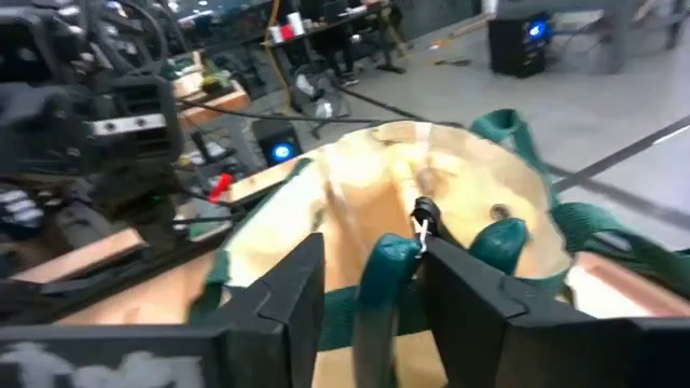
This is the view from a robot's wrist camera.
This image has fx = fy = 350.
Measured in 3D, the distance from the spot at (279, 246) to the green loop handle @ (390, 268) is 0.06 meters.
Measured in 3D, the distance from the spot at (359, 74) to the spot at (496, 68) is 1.80 meters.
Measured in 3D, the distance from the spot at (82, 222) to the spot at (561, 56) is 4.15 meters.
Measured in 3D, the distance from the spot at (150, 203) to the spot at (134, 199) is 0.02 meters.
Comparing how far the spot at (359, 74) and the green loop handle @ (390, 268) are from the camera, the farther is the spot at (359, 74).
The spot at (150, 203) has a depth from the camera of 0.41 meters.
